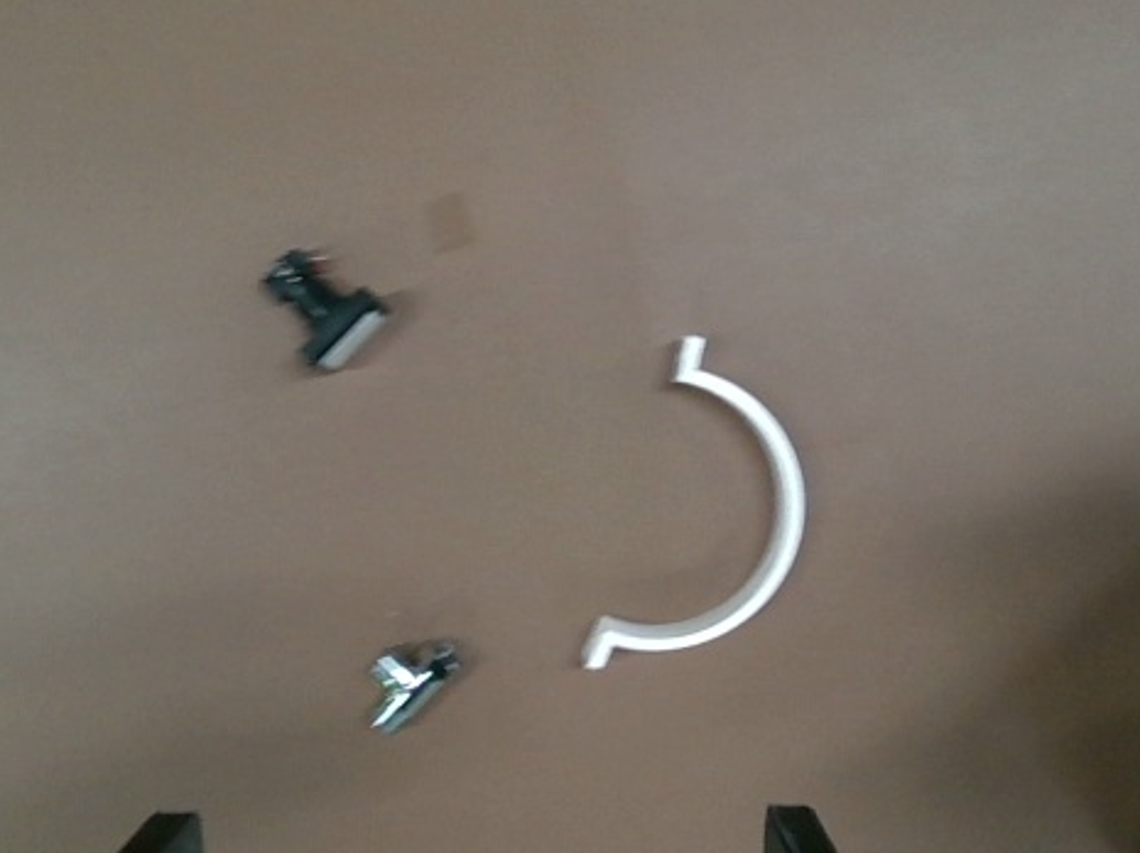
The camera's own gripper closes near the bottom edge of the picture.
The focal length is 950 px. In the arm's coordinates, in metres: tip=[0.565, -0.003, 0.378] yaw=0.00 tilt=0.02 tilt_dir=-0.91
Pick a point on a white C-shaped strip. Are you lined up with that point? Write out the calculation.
White C-shaped strip: at (609, 633)
Spot straight below the gripper: (522, 508)
Error right in the picture ≈ 0.049 m
Error up in the picture ≈ -0.071 m
Picture right, in the arm's axes = (cos(yaw), sin(yaw)) = (cos(0.00), sin(0.00)) = (1.000, 0.000)
Picture up, in the arm's axes = (-sin(yaw), cos(yaw)) = (0.000, 1.000)
Move = error right * picture right + error up * picture up = 0.049 * (1.000, 0.000) + (-0.071) * (0.000, 1.000) = (0.049, -0.071) m
New position = tip + move = (0.565, -0.003) + (0.049, -0.071) = (0.614, -0.074) m
Distance to move = sqrt(0.049^2 + (-0.071)^2) = 0.086 m
Lined up (within 0.02 m)? 0.086 >= 0.02, so no
